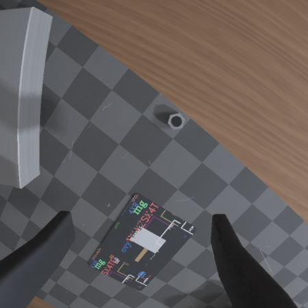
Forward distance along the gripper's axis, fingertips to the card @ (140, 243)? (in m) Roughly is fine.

0.05 m

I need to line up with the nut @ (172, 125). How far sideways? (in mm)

right by 17 mm

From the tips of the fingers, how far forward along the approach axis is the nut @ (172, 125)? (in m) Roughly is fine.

0.04 m

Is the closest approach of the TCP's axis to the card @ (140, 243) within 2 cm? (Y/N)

N

